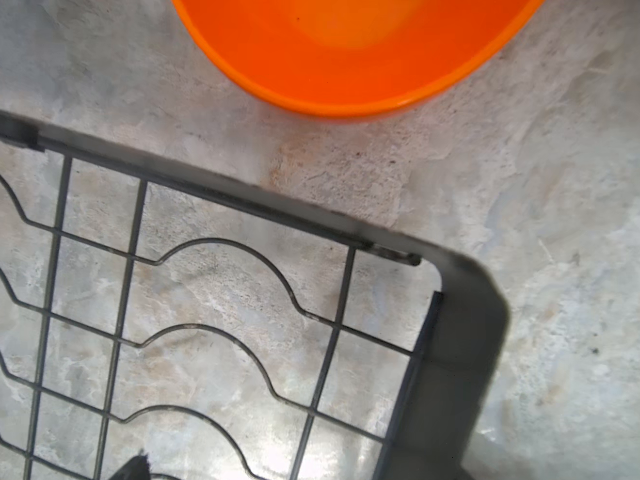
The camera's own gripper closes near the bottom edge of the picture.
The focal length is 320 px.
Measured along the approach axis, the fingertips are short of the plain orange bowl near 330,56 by 3.1 in.
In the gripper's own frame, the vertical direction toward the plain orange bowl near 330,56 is up.
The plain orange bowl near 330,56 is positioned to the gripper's right.
